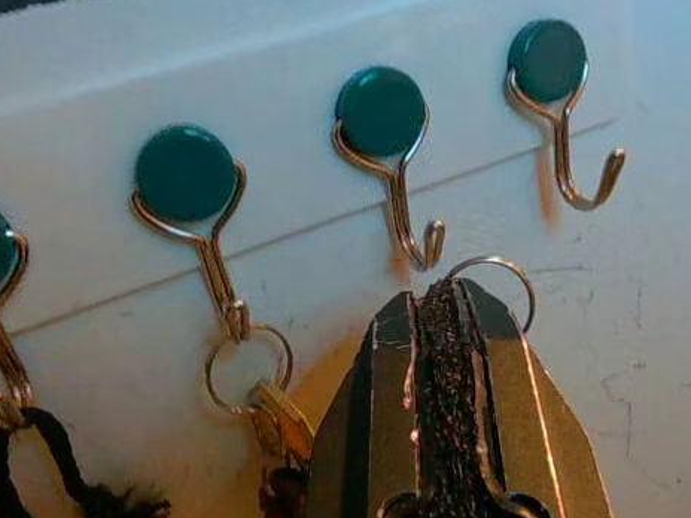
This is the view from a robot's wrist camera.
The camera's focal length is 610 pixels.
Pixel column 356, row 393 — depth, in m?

Approximately 0.08 m

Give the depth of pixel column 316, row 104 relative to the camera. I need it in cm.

Approximately 12 cm

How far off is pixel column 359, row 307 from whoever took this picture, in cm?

Approximately 14 cm

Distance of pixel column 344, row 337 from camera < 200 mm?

Yes

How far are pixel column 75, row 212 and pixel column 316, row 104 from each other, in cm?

Approximately 5 cm

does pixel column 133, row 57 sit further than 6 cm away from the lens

Yes

